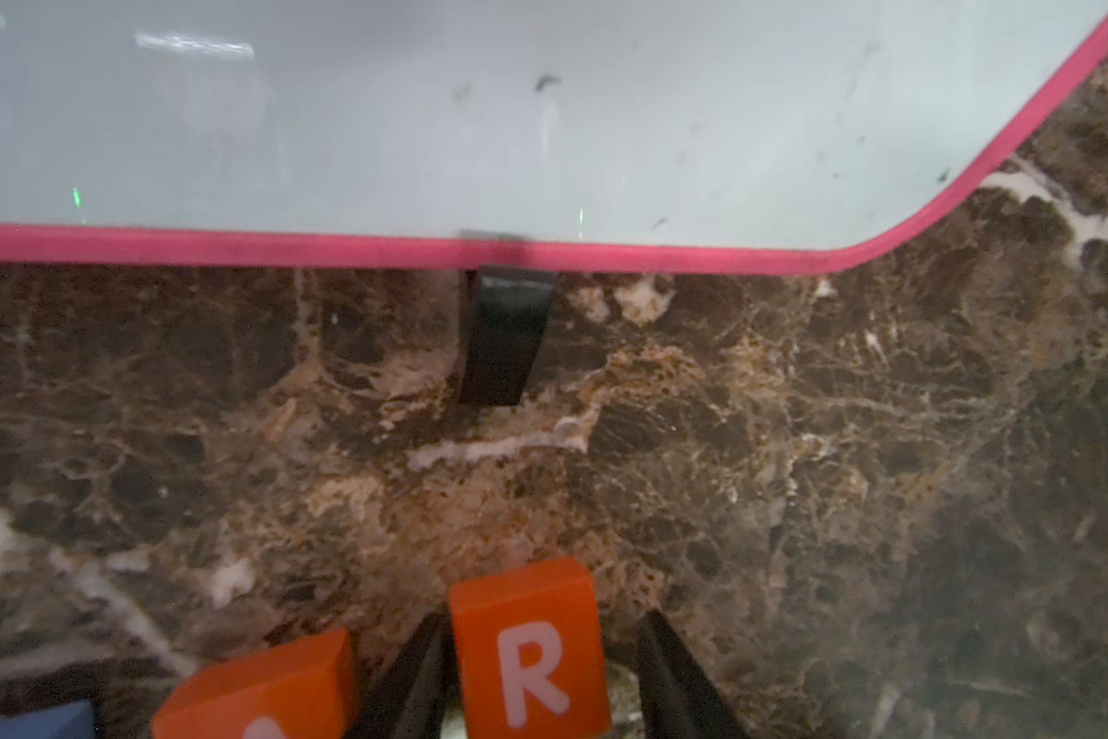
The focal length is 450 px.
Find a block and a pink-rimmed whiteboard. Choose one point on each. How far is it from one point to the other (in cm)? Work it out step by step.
Block: pixel (526, 618), depth ≈ 8.9 cm
Pink-rimmed whiteboard: pixel (672, 136), depth ≈ 7.4 cm
Offset in the image plane ≈ 8.6 cm
Depth offset = 8.9 - 7.4 = 1.5 cm
Distance = √(offset in the image plane² + depth offset²) = √(8.6² + 1.5²) = 8.7 cm
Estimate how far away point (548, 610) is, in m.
0.090
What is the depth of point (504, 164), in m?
0.072
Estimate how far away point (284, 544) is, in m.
0.093
